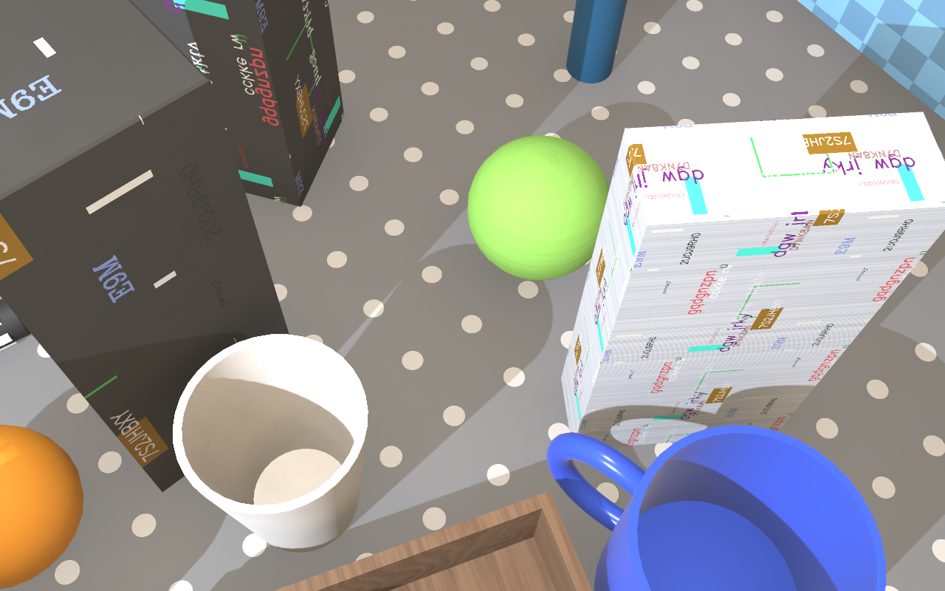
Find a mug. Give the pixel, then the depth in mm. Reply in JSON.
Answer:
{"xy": [726, 515], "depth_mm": 385}

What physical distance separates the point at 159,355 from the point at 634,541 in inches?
6.79

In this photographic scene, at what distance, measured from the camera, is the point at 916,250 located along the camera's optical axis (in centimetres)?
27.9

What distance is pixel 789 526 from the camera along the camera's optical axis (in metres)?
0.360

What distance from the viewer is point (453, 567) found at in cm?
37.2

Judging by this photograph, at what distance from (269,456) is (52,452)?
84 millimetres

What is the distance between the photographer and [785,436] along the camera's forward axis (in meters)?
0.322

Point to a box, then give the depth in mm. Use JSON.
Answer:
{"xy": [743, 267], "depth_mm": 278}

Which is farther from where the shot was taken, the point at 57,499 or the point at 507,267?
the point at 507,267

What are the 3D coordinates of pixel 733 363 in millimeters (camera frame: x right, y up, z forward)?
(96, -25, 338)

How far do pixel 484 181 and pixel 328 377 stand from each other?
0.395 ft

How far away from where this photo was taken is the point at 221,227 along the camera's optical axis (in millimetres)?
292

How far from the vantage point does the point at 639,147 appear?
0.872 ft

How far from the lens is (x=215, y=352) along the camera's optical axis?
0.340 metres

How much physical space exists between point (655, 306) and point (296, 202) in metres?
0.227

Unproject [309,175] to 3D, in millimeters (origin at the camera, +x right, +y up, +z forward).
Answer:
(-82, 60, 463)

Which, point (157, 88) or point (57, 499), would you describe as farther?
point (57, 499)

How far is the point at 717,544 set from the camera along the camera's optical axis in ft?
1.242

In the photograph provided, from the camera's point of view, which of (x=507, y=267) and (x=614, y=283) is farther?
(x=507, y=267)
